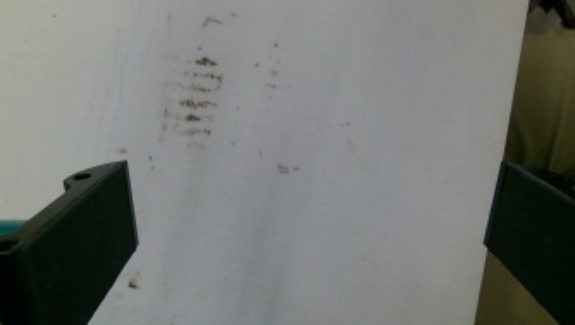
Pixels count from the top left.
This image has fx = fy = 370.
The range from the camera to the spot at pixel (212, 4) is 29 cm.
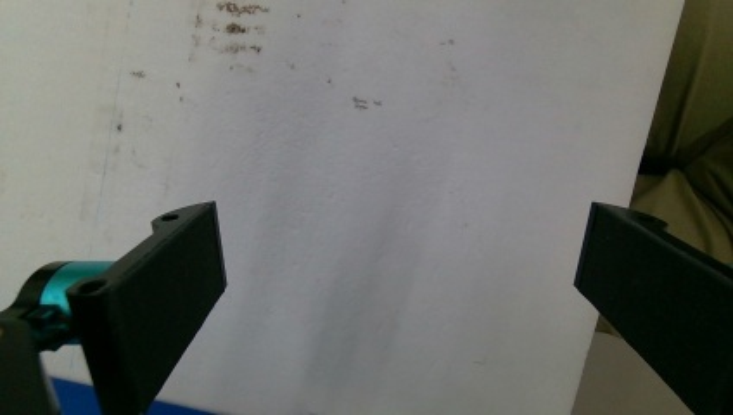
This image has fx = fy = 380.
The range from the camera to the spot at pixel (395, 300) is 21 cm.
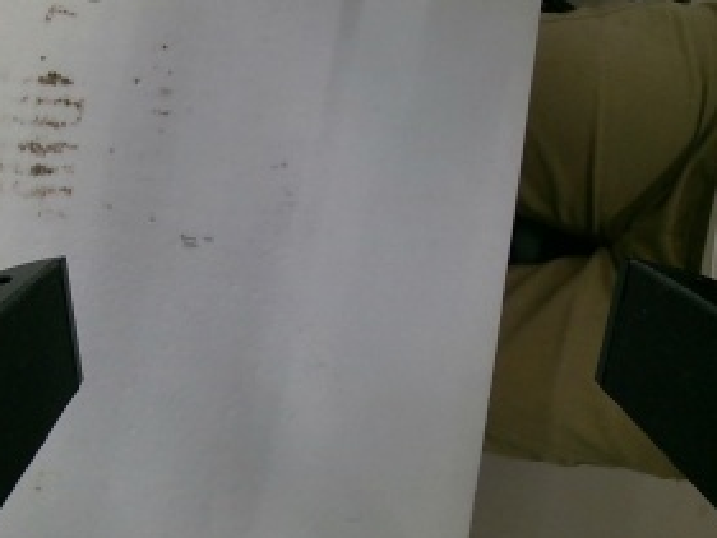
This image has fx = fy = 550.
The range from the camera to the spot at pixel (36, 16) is 25 cm.
